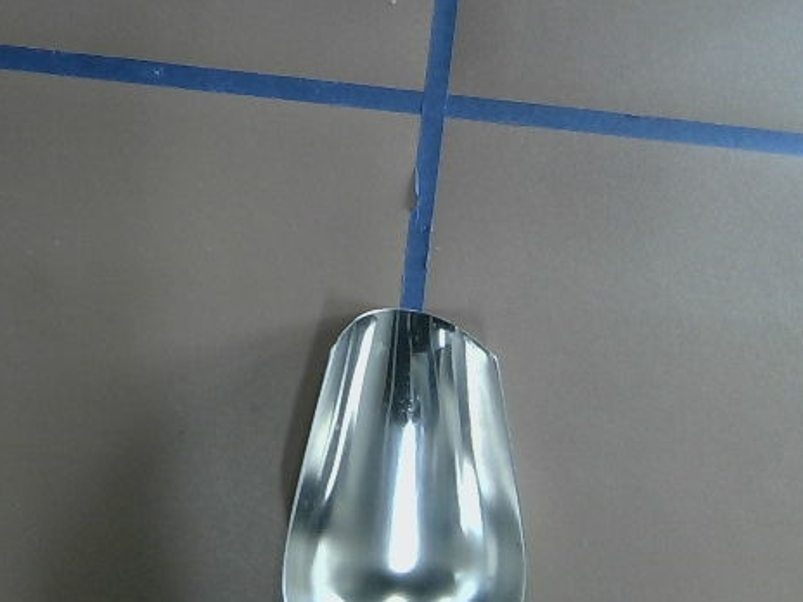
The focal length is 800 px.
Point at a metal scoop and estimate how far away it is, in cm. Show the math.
Position in the image: (405, 530)
Opposite edges: (303, 465), (513, 465)
Size in pixels = 513 − 303 = 210 px
Real size ≈ 8.7 cm
Depth = focal length × real size / size in pixels = 800 × 8.7 / 210 = 33.1 cm
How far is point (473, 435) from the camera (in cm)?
33.1
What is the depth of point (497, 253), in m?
0.350
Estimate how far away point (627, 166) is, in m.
0.353
